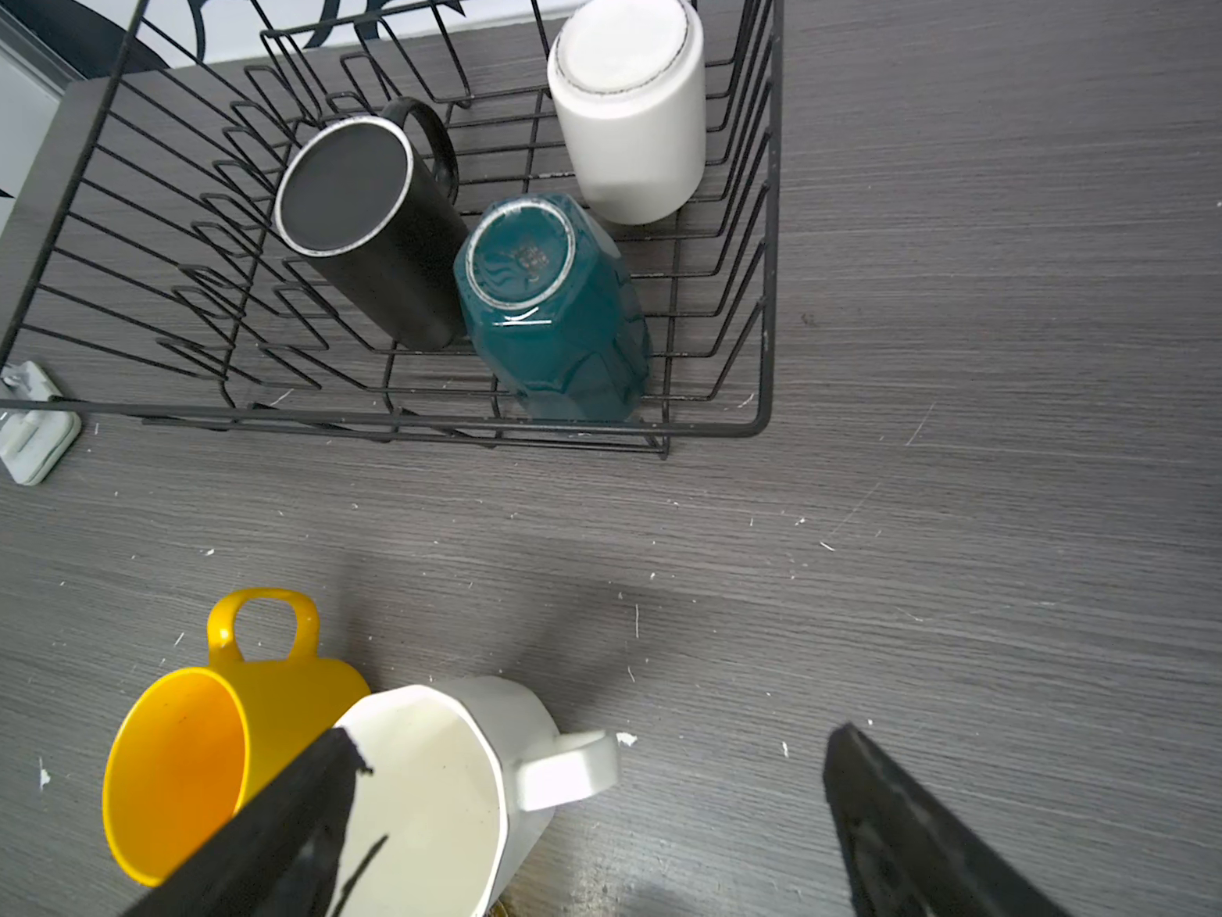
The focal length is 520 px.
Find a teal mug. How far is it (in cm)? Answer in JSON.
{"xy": [556, 322], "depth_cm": 20.9}
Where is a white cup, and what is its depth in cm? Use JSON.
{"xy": [629, 45], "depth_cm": 26.8}
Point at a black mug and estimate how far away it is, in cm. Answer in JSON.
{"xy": [363, 211], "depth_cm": 26.2}
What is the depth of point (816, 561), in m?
0.282
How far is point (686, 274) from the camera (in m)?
0.338
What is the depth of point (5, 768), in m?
0.378
